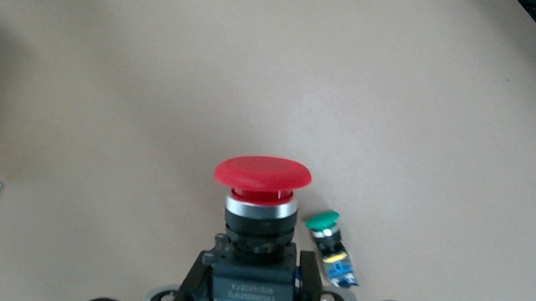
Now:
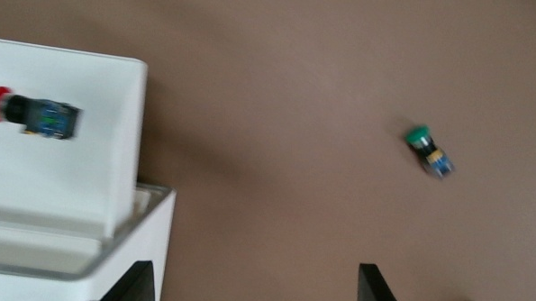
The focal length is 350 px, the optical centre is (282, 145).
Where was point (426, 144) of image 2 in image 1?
[328, 234]
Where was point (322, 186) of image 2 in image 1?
[181, 244]
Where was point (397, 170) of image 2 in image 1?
hidden
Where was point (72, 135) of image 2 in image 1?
out of view
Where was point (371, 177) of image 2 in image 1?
hidden
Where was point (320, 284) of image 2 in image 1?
out of view
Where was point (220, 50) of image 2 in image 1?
[114, 31]
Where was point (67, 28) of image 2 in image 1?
out of view
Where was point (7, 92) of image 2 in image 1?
out of view
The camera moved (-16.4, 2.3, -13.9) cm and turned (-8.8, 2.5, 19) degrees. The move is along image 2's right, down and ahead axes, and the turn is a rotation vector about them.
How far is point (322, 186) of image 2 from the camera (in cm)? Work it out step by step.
Same point in image 1: (181, 244)
Lens distortion: small
Without the rotation = (181, 244) rotated by (8.8, -2.5, -19) degrees = (197, 219)
Disparity in x = 197 - 322 = -125 px
Pixels from centre = 197 - 282 = -85 px
Depth = (focal length * move right - pixels from centre * move ahead) / disparity = (350 * (-16.4) - (-85) * (-13.9)) / (-125) = (-5740 - 1181.5) / (-125) = -6921.5 / (-125) = 55.4 cm
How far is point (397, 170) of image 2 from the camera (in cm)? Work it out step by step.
Same point in image 1: hidden, so can't triangulate
Depth: about 54.9 cm
